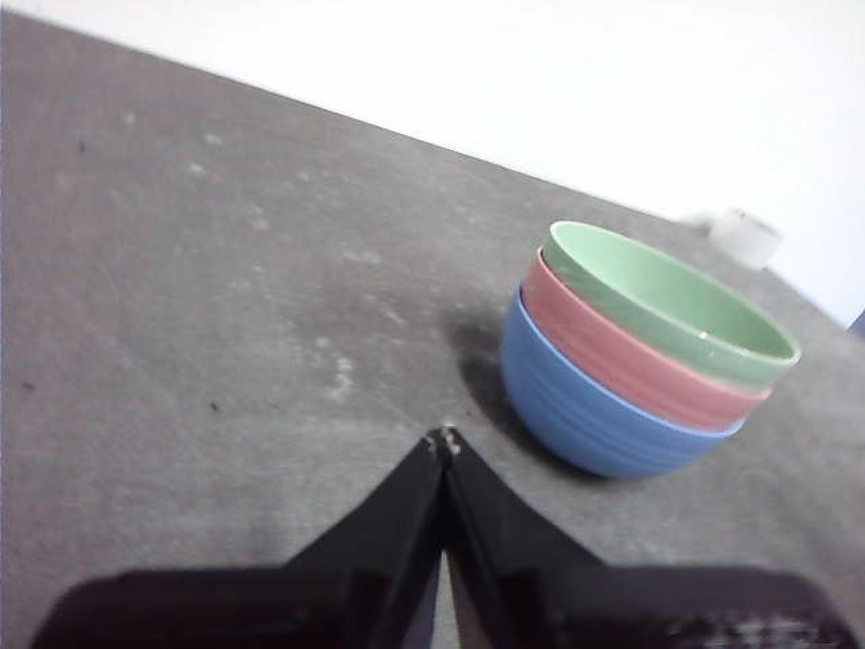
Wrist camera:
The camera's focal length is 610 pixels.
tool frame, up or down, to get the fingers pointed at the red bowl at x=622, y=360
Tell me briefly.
The gripper should go down.

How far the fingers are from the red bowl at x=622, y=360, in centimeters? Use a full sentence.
The straight-line distance between the gripper tips and the red bowl at x=622, y=360 is 18cm.

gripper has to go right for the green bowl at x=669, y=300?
yes

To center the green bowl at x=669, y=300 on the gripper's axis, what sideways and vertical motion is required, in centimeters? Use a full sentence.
It's 15cm to the right and 6cm down in the gripper's frame.

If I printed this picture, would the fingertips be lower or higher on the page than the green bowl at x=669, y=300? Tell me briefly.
In the picture, the fingertips appear lower than the green bowl at x=669, y=300.

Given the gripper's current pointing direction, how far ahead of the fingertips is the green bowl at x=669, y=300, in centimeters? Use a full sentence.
The along-axis distance from the fingertips to the green bowl at x=669, y=300 works out to 28cm.

